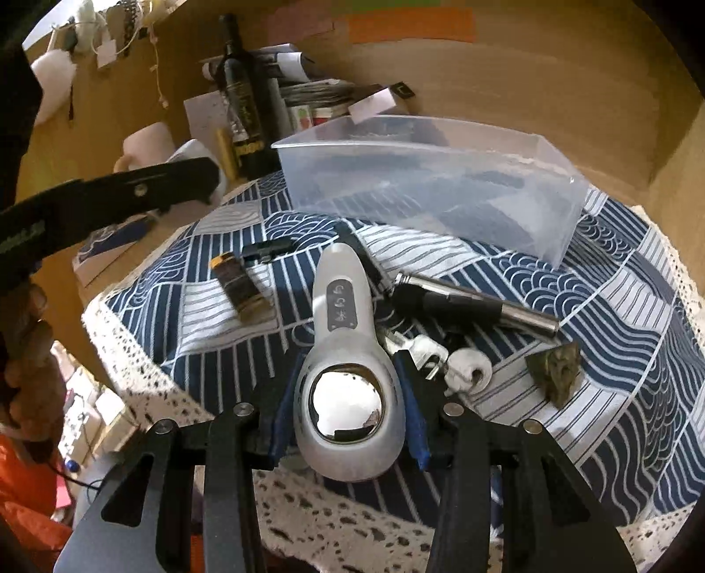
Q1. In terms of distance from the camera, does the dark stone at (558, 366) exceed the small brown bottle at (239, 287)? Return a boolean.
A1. False

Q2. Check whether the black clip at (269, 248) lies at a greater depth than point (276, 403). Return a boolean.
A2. True

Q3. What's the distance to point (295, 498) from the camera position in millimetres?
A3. 84 mm.

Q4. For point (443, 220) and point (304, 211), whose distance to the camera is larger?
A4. Point (304, 211).

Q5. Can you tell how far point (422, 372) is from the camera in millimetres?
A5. 122 mm.

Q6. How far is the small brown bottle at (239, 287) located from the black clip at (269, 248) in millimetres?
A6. 52 mm.

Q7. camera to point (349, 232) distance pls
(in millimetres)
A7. 219 mm.

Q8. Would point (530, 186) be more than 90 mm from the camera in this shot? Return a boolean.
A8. True

